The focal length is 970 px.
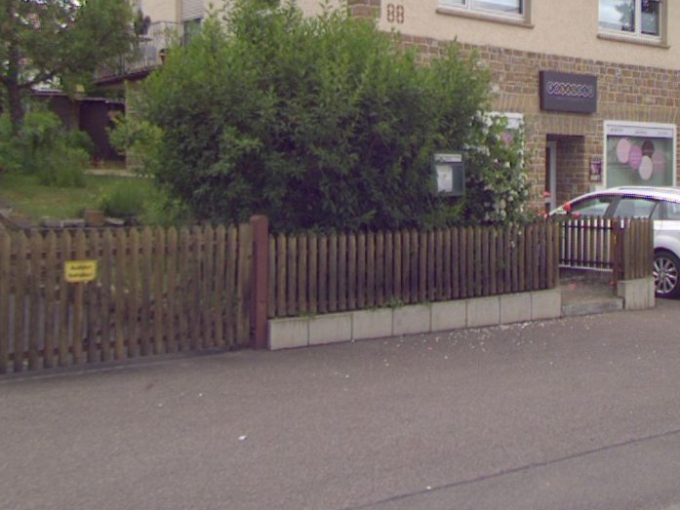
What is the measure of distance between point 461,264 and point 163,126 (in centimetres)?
329

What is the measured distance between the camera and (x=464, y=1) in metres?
16.9

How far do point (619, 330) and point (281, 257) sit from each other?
3806 mm

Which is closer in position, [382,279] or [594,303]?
[382,279]

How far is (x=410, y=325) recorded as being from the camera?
9.43 m

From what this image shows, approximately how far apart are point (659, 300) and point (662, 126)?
29.8 ft

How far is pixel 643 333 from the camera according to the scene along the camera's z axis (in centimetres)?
979

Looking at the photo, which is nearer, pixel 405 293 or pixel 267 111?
pixel 267 111

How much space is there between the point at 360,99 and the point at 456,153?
1.48m

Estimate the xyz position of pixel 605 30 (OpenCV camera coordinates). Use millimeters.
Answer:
(5390, -4368, 19220)

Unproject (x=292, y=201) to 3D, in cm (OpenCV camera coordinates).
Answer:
(-44, -48, 903)

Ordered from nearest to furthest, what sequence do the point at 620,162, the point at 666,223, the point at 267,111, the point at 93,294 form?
the point at 93,294 < the point at 267,111 < the point at 666,223 < the point at 620,162

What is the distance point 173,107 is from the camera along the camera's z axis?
361 inches

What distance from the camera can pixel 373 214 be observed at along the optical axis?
9.31 m

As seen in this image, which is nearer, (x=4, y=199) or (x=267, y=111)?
(x=267, y=111)

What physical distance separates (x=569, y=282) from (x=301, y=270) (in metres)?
5.19

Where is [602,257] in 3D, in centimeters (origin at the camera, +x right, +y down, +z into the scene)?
(355, 3, 1296)

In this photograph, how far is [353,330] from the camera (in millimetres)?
9016

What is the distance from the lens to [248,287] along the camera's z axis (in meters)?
8.36

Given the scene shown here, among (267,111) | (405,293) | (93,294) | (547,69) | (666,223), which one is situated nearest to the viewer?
(93,294)

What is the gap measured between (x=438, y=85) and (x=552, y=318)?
9.33ft

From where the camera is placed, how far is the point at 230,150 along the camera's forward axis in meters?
8.42

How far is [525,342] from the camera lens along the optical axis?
9.03m
